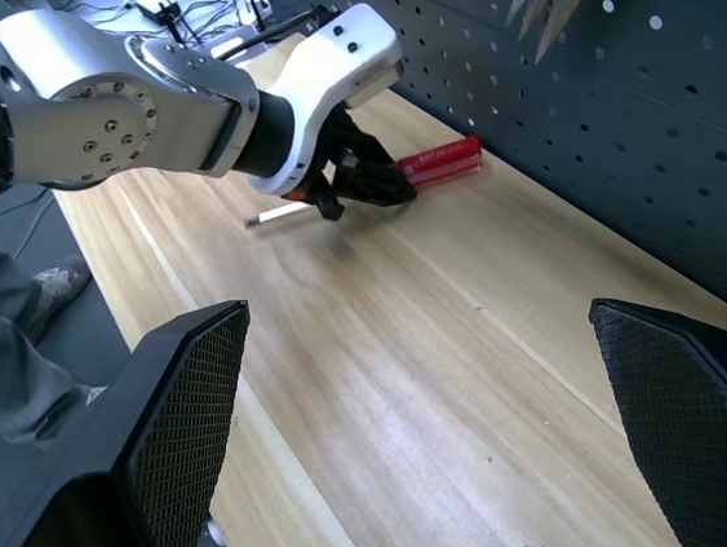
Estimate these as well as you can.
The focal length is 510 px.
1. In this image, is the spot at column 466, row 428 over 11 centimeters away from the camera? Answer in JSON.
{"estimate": true}
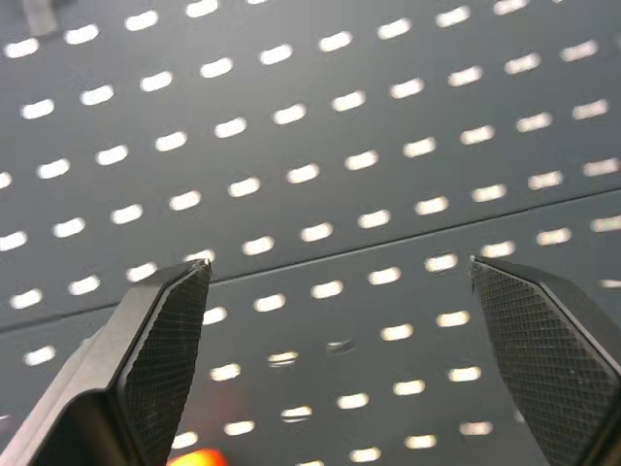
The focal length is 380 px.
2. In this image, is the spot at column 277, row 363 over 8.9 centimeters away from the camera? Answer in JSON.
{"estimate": true}
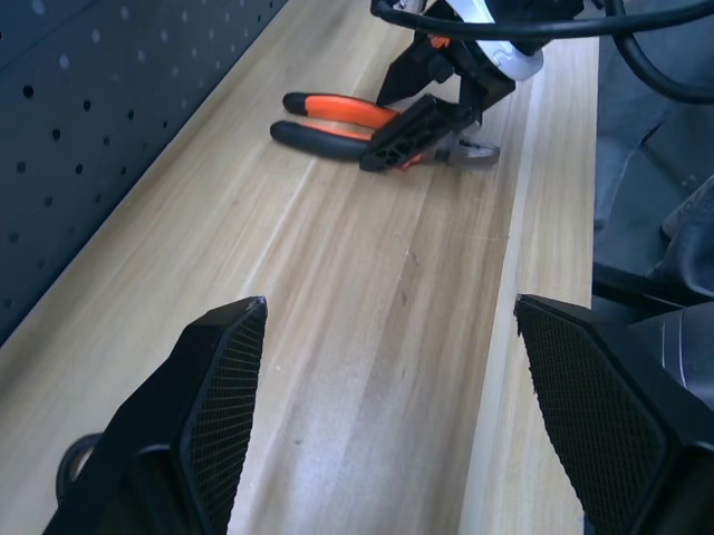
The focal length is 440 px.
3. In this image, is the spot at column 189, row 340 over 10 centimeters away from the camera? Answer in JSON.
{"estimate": false}
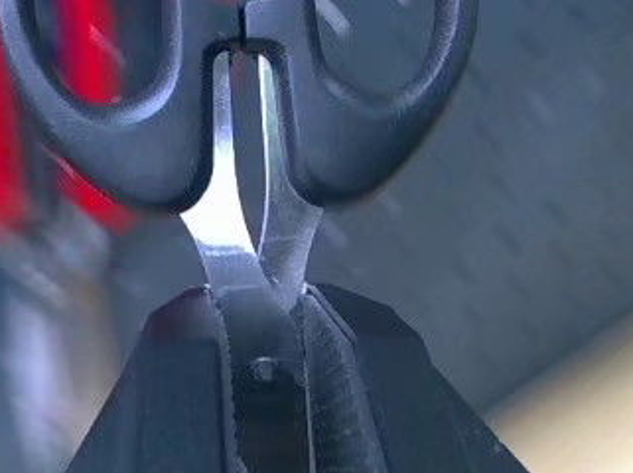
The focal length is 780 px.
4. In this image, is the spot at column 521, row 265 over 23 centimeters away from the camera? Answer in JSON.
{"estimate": true}
